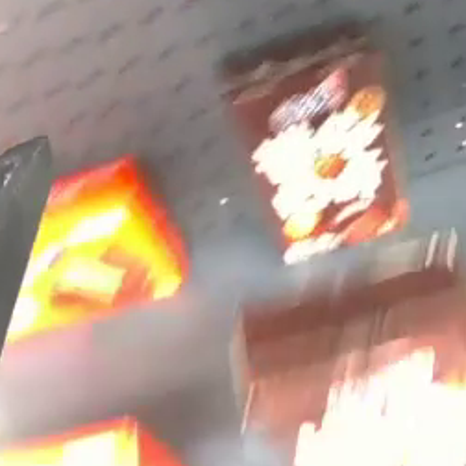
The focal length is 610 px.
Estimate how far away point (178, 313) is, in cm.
43.3
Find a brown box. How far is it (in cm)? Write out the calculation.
Position in the image: (307, 97)
Endpoints: (252, 162), (390, 120)
Size in pixels = √((390 - 252)² + (162 - 120)²) = 144 px
Real size ≈ 8.8 cm
Distance from the camera = focal length × real size / size in pixels = 610 × 8.8 / 144 = 37.3 cm
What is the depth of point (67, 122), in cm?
38.5
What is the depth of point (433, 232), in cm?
42.5
